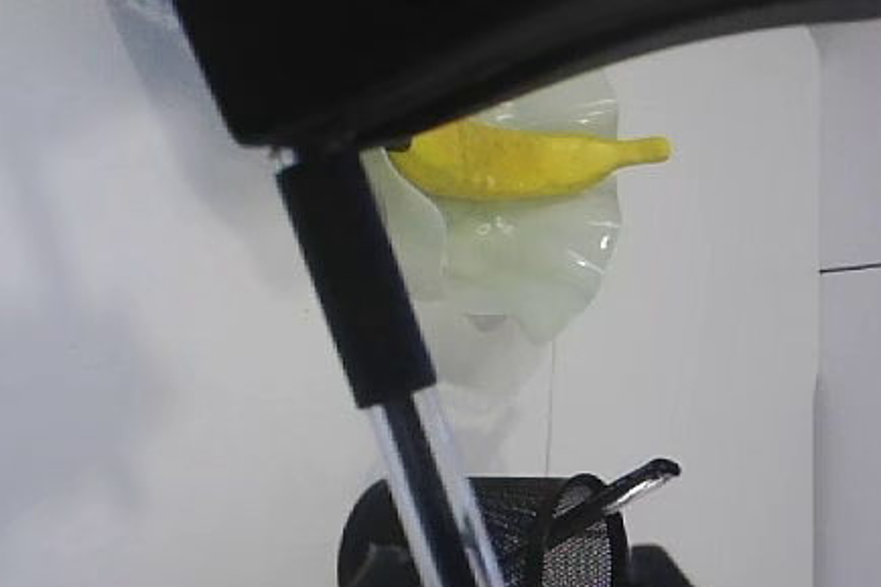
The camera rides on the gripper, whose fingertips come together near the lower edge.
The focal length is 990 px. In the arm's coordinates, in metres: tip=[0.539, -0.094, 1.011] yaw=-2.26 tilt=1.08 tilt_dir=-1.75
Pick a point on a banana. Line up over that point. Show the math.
Banana: at (463, 161)
Where the gripper would land: left of the image
Gap right in the image ≈ 0.284 m
Gap up in the image ≈ 0.128 m
Image right, in the arm's axes = (cos(yaw), sin(yaw)) = (cos(-2.26), sin(-2.26)) = (-0.636, -0.772)
Image up, in the arm's axes = (-sin(yaw), cos(yaw)) = (0.772, -0.636)
Move = gap right · image right + gap up · image up = 0.284 · (-0.636, -0.772) + 0.128 · (0.772, -0.636) = (-0.082, -0.301) m
Target = tip + move = (0.539, -0.094) + (-0.082, -0.301) = (0.457, -0.395) m
Distance to move = √((-0.082)² + (-0.301)²) = 0.312 m
Lined up already (within 0.02 m)? 0.312 ≥ 0.02, so no
